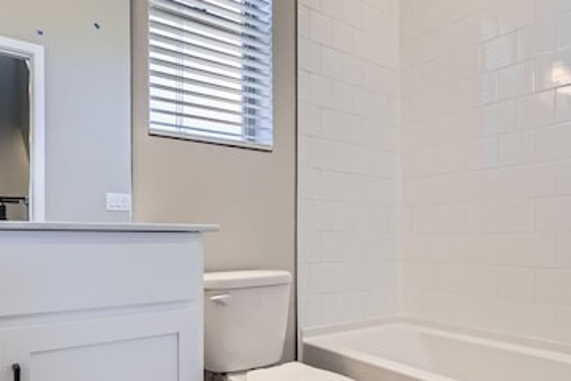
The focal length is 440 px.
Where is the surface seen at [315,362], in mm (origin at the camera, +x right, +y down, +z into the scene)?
(132, 793, 1953)

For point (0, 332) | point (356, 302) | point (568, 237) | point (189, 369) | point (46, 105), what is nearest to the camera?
point (0, 332)

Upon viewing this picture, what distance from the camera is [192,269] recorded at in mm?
1118

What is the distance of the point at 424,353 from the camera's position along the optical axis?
2199 millimetres

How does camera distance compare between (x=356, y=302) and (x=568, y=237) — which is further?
(x=356, y=302)

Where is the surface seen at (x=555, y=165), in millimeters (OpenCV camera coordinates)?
(1089, -89, 1928)

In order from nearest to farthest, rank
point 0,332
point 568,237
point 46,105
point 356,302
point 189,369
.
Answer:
1. point 0,332
2. point 189,369
3. point 46,105
4. point 568,237
5. point 356,302

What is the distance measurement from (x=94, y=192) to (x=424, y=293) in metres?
1.72

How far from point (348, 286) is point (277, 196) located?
61 centimetres

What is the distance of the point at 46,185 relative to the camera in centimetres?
141

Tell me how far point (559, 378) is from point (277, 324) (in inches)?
44.6

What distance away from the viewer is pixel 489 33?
86.2 inches

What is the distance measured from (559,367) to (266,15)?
1.90 m

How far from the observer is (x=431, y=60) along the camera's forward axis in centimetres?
242

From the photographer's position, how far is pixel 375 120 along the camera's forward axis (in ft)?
7.90

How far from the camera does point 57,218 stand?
1.40 metres

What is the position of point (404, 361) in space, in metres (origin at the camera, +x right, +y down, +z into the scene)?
(0.59, 0.87, 2.21)

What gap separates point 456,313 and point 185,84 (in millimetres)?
1665

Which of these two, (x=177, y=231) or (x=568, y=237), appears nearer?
(x=177, y=231)

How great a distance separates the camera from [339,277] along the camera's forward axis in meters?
2.17

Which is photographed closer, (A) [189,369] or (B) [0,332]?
(B) [0,332]

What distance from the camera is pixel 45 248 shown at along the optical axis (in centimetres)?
87

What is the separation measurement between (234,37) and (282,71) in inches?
10.1
